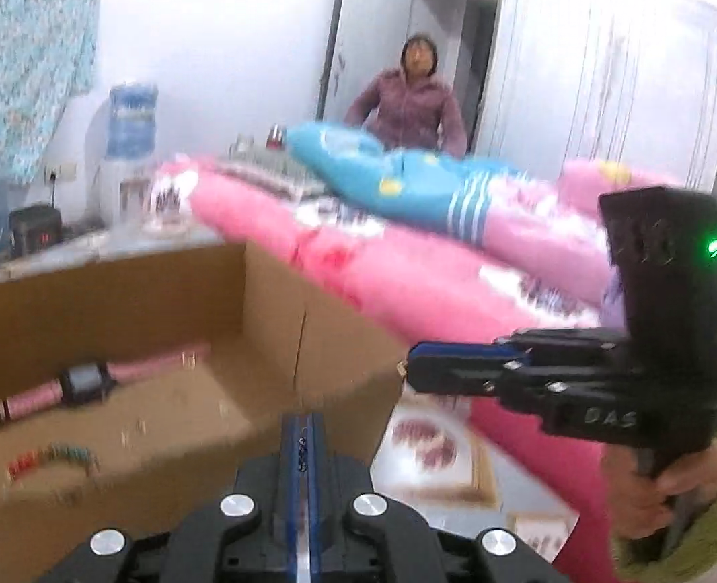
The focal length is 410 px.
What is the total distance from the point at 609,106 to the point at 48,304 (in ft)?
9.563

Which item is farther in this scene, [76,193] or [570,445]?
[76,193]

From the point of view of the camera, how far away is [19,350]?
267mm

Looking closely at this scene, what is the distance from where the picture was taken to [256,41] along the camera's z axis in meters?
2.125

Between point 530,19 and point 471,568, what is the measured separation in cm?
319.7

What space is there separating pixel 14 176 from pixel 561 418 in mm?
2273

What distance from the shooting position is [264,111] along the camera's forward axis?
2.383 metres

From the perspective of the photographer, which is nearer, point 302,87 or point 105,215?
point 105,215

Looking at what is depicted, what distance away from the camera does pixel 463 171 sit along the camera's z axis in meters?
1.410

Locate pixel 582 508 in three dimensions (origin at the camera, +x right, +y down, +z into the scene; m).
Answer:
(0.237, 0.211, 0.334)

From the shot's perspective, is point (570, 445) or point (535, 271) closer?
point (570, 445)

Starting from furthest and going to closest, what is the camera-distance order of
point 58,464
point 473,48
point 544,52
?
point 473,48 > point 544,52 > point 58,464

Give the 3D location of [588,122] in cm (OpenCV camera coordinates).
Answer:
(151.5, -110.5, 222.3)

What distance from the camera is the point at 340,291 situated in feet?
1.905

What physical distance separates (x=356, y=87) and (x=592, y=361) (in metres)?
2.967

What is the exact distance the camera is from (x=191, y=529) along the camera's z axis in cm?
6.5

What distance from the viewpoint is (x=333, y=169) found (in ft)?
3.001

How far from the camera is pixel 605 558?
300 mm

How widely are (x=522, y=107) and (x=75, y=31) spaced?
2695mm

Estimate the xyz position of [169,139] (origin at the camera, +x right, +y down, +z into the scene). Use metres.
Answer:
(-1.026, -0.875, 2.037)

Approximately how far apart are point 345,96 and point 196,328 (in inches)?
107.14

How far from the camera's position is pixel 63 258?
518 millimetres

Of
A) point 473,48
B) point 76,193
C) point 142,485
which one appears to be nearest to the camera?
point 142,485
